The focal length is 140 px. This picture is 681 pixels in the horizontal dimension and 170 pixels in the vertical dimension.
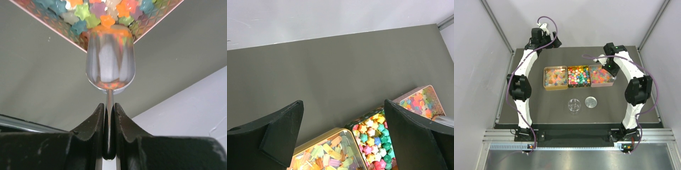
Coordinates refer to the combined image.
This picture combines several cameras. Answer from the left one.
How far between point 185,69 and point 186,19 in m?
0.13

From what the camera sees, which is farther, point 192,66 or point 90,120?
point 192,66

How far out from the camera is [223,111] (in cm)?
35.9

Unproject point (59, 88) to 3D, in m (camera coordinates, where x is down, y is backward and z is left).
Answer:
(0.005, -0.298, 0.117)

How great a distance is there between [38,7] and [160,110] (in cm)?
41.2

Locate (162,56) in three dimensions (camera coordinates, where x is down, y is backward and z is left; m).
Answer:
(-0.061, -0.286, -0.101)

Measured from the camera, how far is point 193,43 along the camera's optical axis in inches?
10.79

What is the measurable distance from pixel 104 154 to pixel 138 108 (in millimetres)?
338

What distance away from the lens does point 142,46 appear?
258 mm

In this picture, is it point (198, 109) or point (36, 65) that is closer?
point (36, 65)

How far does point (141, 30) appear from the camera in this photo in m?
0.19

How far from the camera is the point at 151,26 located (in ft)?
0.60

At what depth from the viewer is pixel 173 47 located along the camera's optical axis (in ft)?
0.90

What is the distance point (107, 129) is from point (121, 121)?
0.067 feet

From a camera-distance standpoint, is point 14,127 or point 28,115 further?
point 14,127

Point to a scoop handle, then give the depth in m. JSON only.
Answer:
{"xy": [109, 95], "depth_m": 0.142}

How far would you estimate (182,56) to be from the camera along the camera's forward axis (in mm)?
295

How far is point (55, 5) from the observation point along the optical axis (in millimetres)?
176
